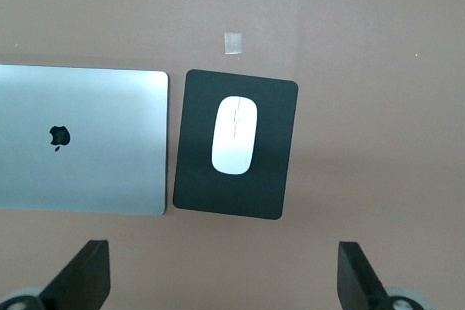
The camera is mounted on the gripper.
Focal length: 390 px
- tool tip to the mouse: 15.8 in
